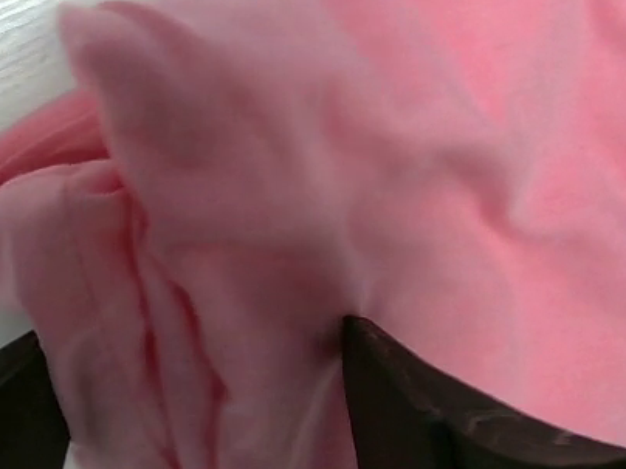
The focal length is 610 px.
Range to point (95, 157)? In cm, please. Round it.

13 cm

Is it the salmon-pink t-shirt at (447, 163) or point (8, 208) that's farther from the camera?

the salmon-pink t-shirt at (447, 163)

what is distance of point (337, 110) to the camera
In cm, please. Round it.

13 cm

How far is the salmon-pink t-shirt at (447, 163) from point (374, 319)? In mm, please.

39 mm

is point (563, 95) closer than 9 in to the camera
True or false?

true

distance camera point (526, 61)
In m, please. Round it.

0.15 m

